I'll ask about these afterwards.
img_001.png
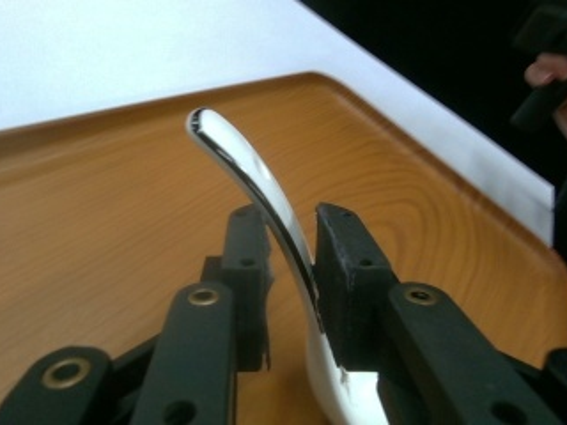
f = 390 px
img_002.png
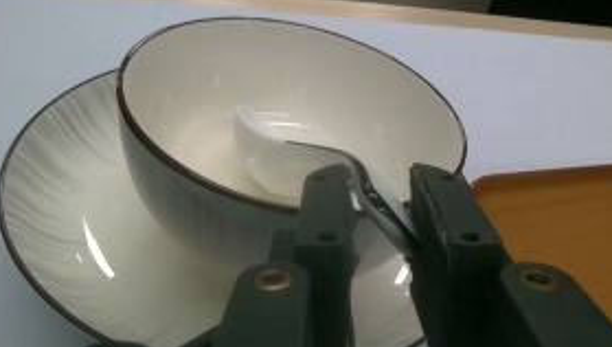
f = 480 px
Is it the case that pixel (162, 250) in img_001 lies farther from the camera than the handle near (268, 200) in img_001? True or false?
true
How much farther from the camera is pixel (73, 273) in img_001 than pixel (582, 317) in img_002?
2.9 in
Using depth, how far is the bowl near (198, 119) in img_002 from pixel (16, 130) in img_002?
4.1 in
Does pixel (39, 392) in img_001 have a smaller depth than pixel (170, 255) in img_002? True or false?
true
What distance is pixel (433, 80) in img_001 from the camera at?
40.2 in
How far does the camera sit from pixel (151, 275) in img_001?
5.7 in
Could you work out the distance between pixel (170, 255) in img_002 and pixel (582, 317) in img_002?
6.0 in
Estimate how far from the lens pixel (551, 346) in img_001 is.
9.8 in
